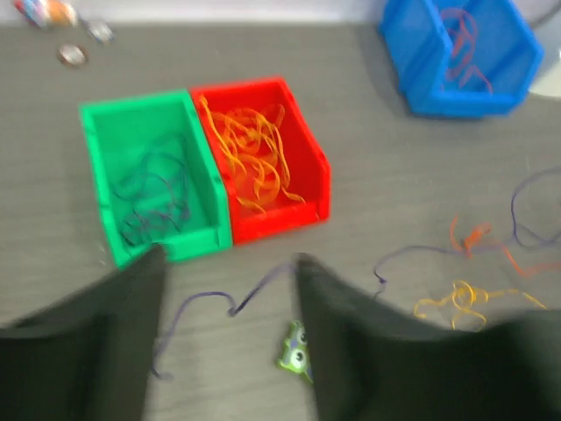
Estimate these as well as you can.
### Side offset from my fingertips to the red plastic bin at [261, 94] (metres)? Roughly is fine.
0.03 metres to the right to line up with the red plastic bin at [261, 94].

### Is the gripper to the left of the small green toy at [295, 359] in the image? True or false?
True

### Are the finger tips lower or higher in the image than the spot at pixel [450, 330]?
The finger tips are higher in the image.

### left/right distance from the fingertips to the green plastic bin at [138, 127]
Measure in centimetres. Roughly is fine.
11 centimetres to the left, approximately.

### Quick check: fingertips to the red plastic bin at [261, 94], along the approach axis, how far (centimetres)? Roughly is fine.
33 centimetres from the fingertips.

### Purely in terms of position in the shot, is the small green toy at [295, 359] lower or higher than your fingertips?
In the shot, the small green toy at [295, 359] appears lower than the fingertips.

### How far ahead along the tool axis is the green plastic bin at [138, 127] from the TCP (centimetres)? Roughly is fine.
Estimated 28 centimetres.

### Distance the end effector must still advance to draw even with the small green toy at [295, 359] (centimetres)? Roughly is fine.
Roughly 5 centimetres.

